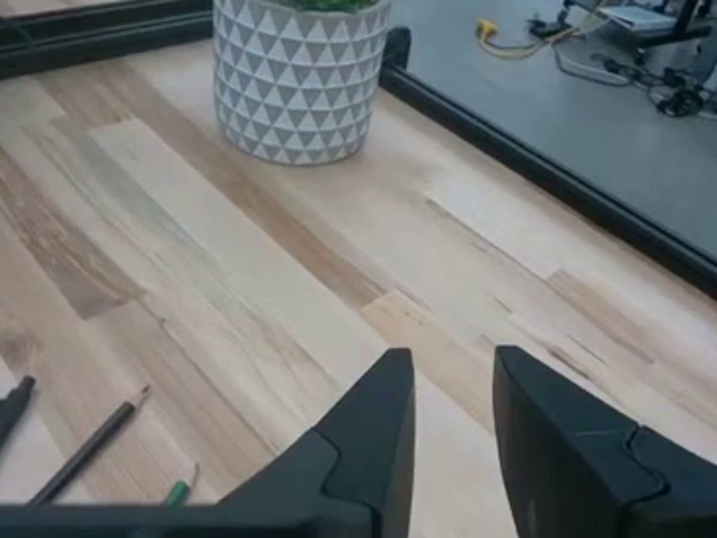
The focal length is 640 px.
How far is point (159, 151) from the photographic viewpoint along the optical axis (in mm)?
507

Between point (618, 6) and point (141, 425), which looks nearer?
point (141, 425)

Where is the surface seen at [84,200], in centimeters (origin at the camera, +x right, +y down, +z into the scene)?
(-19.0, -4.8, 45.1)

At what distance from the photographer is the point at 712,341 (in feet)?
1.404

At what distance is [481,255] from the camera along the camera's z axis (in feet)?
1.523

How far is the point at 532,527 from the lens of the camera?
0.295 feet

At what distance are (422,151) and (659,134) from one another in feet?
7.889

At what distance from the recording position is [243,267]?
423mm

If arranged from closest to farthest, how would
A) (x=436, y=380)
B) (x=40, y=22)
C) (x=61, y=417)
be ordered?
1. (x=61, y=417)
2. (x=436, y=380)
3. (x=40, y=22)

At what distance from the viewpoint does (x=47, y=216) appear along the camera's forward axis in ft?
1.424

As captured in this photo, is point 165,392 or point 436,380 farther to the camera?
point 436,380

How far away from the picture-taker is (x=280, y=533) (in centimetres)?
3.7

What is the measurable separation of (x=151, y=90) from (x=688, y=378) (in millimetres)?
493

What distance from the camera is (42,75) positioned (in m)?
0.569

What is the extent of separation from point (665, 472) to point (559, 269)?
421 mm

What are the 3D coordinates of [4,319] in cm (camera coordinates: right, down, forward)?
(-19.8, 2.9, 36.6)

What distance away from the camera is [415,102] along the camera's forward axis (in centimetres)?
62.0

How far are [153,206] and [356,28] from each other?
19.1 centimetres

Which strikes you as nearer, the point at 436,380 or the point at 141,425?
the point at 141,425

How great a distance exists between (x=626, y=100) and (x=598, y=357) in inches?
107.19

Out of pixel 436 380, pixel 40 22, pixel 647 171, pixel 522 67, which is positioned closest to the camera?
pixel 436 380

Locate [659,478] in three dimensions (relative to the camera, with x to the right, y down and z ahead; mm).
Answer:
(30, 21, 61)
